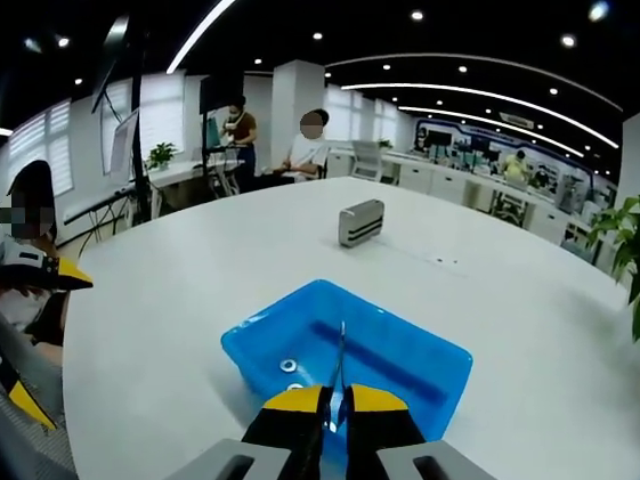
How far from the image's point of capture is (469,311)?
0.274 meters

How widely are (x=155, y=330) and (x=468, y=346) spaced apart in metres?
0.373

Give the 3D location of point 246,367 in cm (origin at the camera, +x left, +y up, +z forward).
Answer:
(5.2, -8.6, 14.4)

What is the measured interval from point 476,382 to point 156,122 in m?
4.506

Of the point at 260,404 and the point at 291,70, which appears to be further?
the point at 291,70

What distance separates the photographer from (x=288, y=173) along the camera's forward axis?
6.726ft

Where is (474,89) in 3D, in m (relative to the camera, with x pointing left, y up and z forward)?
(-2.528, 2.686, 2.898)

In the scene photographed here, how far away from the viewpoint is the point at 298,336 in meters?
0.230

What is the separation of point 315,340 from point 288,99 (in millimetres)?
3603

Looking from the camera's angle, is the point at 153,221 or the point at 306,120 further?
the point at 306,120

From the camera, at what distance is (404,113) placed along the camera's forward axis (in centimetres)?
516.3

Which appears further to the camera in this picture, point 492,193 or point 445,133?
point 445,133

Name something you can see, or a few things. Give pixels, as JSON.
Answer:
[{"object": "tweezers", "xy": [339, 365]}]

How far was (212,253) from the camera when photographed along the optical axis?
406mm

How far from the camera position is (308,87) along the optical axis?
10.175 ft

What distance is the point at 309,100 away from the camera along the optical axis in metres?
3.219

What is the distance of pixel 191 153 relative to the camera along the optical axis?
11.670ft

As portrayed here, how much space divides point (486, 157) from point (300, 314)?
4.868 metres
